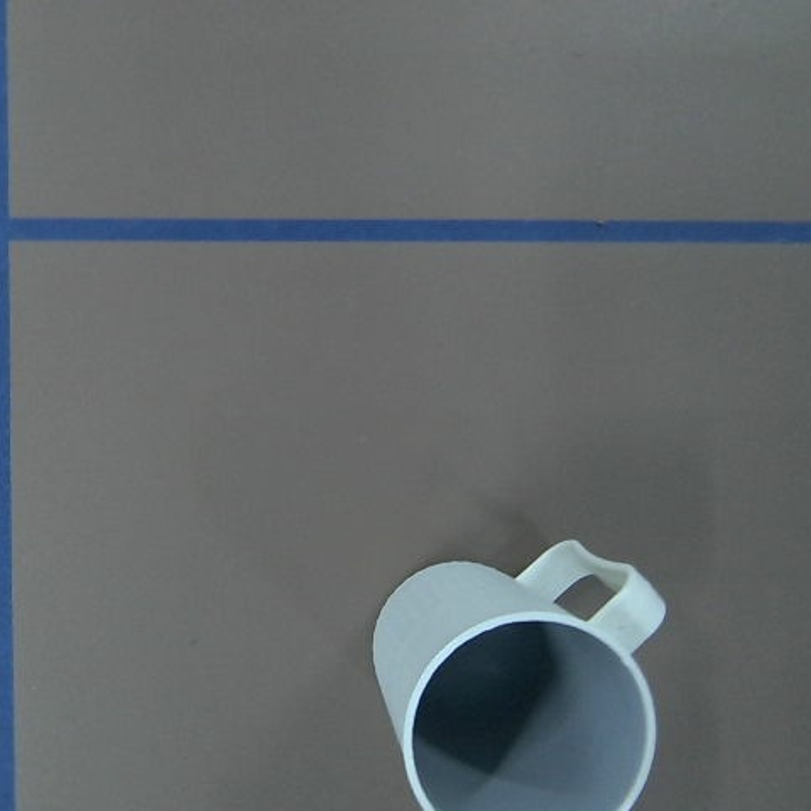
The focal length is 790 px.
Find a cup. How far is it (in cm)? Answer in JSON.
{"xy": [519, 700], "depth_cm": 33.8}
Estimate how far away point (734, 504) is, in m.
0.356
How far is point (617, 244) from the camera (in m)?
0.352
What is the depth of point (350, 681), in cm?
34.7
